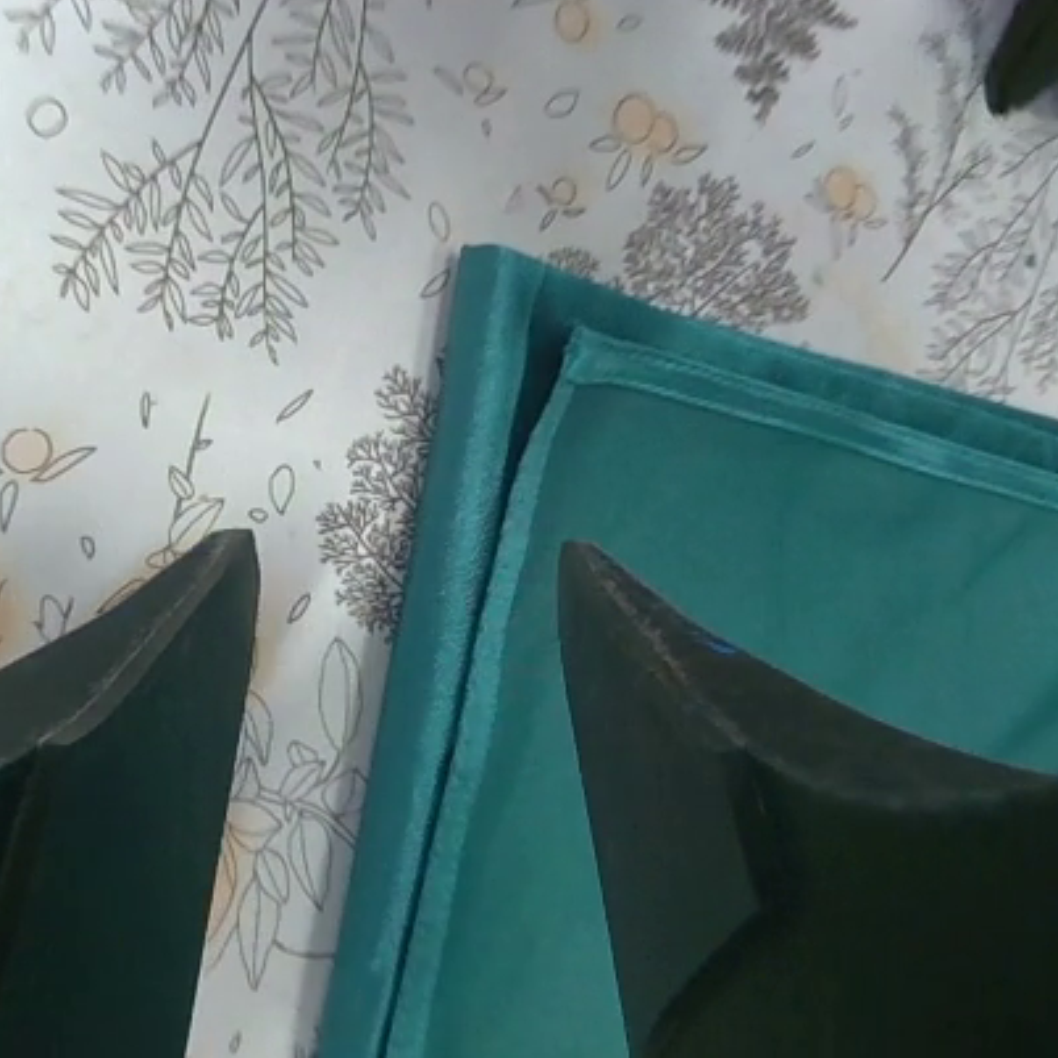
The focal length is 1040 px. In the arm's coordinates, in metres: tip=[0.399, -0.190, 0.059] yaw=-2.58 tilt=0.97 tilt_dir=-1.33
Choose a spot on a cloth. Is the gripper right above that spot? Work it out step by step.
Cloth: pixel (951, 559)
Going straight down, the gripper lands at: (307, 539)
Offset right in the image ≈ 0.165 m
Offset up in the image ≈ -0.010 m
Image right, in the arm's axes = (cos(yaw), sin(yaw)) = (cos(-2.58), sin(-2.58)) = (-0.846, -0.533)
Image up, in the arm's axes = (-sin(yaw), cos(yaw)) = (0.533, -0.846)
Move = offset right · image right + offset up · image up = 0.165 · (-0.846, -0.533) + (-0.010) · (0.533, -0.846) = (-0.145, -0.079) m
New position = tip + move = (0.399, -0.190) + (-0.145, -0.079) = (0.254, -0.269) m
Length of the move = √((-0.145)² + (-0.079)²) = 0.165 m
Lined up (within 0.02 m)? 0.165 ≥ 0.02, so no
